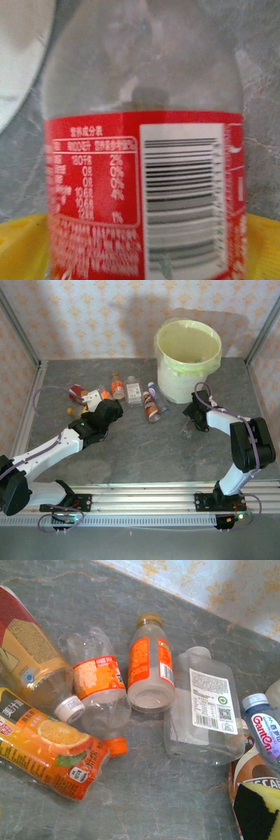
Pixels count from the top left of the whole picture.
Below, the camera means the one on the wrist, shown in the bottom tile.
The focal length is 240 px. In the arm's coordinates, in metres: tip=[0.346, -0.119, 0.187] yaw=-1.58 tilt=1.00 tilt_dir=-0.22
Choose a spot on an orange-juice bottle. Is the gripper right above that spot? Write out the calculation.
Orange-juice bottle: pixel (36, 744)
Going straight down, the gripper lands at: (63, 825)
Error right in the image ≈ -0.037 m
Error up in the image ≈ 0.061 m
Image right, in the arm's axes = (cos(yaw), sin(yaw)) = (cos(-1.58), sin(-1.58)) = (-0.009, -1.000)
Image up, in the arm's axes = (-sin(yaw), cos(yaw)) = (1.000, -0.009)
Move = error right × image right + error up × image up = -0.037 × (-0.009, -1.000) + 0.061 × (1.000, -0.009) = (0.061, 0.036) m
New position = tip + move = (0.346, -0.119) + (0.061, 0.036) = (0.407, -0.083) m
Length of the move = √(0.061² + 0.036²) = 0.071 m
Lined up (within 0.02 m)? 0.071 ≥ 0.02, so no
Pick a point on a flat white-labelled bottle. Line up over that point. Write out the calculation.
Flat white-labelled bottle: pixel (205, 707)
Going straight down, the gripper lands at: (63, 825)
Error right in the image ≈ 0.151 m
Error up in the image ≈ 0.129 m
Image right, in the arm's axes = (cos(yaw), sin(yaw)) = (cos(-1.58), sin(-1.58)) = (-0.009, -1.000)
Image up, in the arm's axes = (-sin(yaw), cos(yaw)) = (1.000, -0.009)
Move = error right × image right + error up × image up = 0.151 × (-0.009, -1.000) + 0.129 × (1.000, -0.009) = (0.128, -0.152) m
New position = tip + move = (0.346, -0.119) + (0.128, -0.152) = (0.474, -0.271) m
Length of the move = √(0.128² + (-0.152)²) = 0.199 m
Lined up to begin with (within 0.02 m)? 0.199 ≥ 0.02, so no
